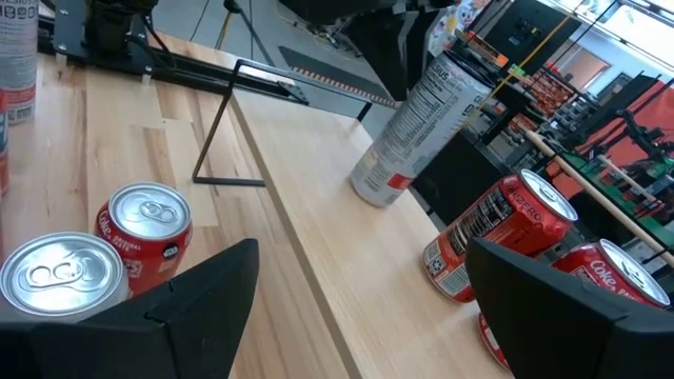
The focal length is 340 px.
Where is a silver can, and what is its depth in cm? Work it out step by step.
Position in the image: (416, 131)
Edges: (367, 201), (465, 72)
Size in the image = sqrt((465 - 367)^2 + (201 - 72)^2) = 162 px
Physical size: about 15.2 cm
Distance from the camera = focal length * physical size / size in the image = 340 * 15.2 / 162 = 31.9 cm
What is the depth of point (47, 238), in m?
0.198
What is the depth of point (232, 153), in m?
0.534
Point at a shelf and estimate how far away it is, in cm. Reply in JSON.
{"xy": [306, 200], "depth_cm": 31.2}
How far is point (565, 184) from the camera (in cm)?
289.8
